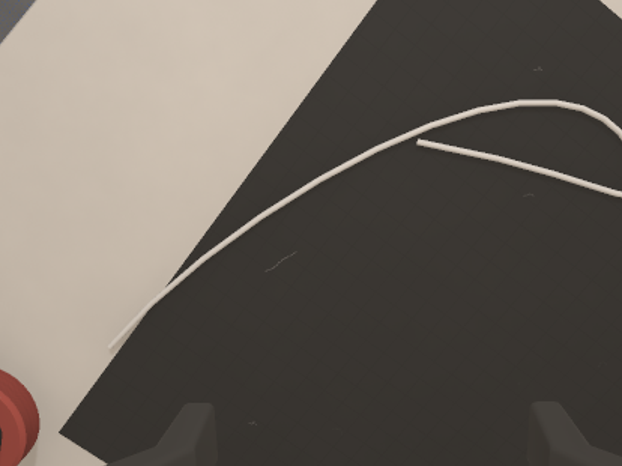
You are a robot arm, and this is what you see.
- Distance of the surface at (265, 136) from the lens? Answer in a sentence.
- The depth is 39.6 centimetres.
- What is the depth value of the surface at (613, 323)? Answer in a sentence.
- I'd say 40.9 centimetres.
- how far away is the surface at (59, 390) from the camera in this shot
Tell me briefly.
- Depth: 46.1 centimetres.
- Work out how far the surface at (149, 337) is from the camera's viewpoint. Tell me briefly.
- Maybe 44.2 centimetres.
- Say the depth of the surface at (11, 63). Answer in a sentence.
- The camera is 39.8 centimetres from the surface at (11, 63).
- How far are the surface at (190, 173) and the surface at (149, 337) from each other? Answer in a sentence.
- That's roughly 12.9 centimetres.
